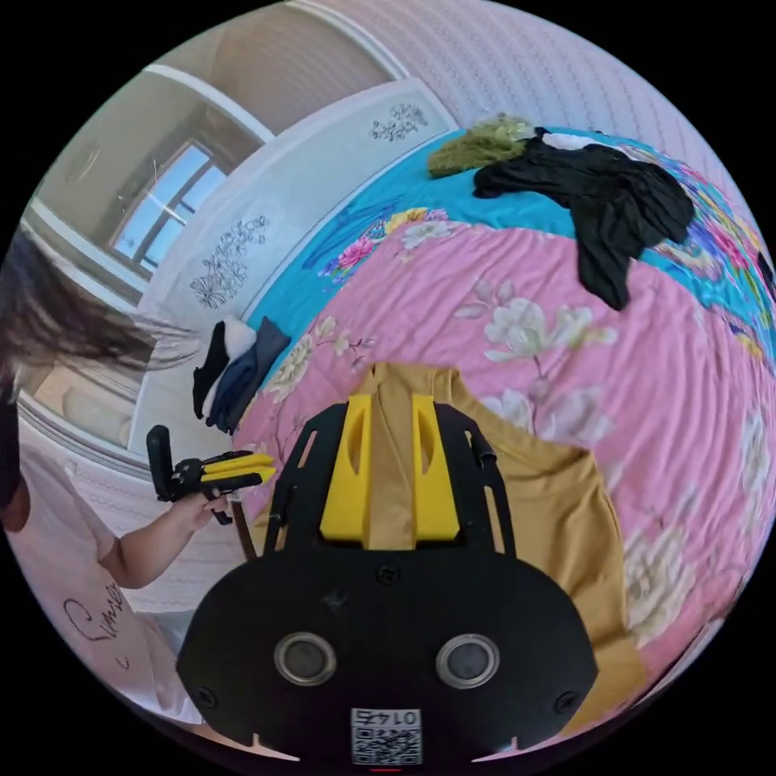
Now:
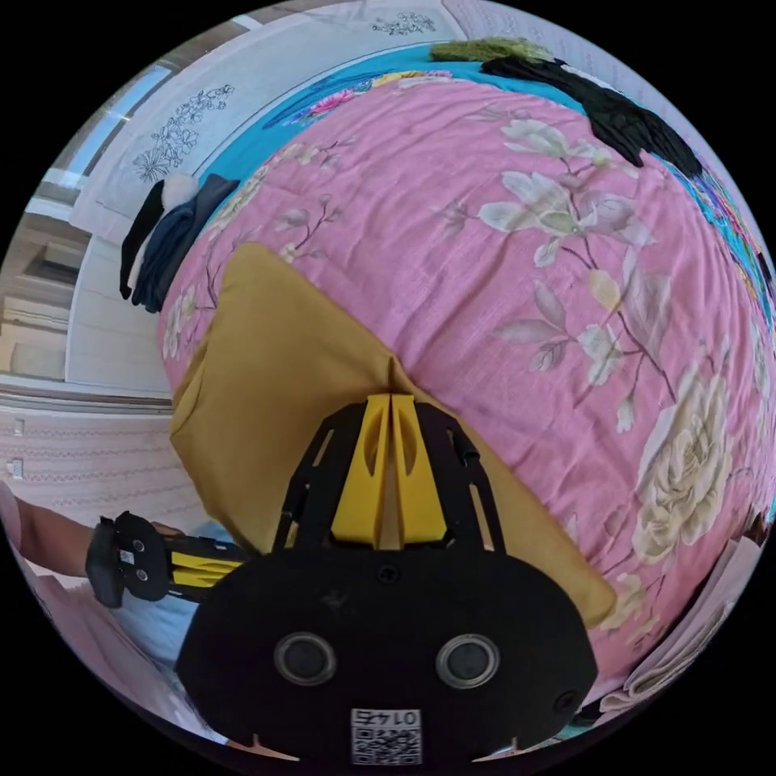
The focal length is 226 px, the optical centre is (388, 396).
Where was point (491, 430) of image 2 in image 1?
hidden
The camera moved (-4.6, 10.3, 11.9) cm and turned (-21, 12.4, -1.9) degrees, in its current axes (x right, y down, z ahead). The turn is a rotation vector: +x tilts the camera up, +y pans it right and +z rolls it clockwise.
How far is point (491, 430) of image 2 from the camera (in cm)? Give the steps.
Match in image 1: hidden, so can't triangulate
Estimated depth ≈ 12.5 cm
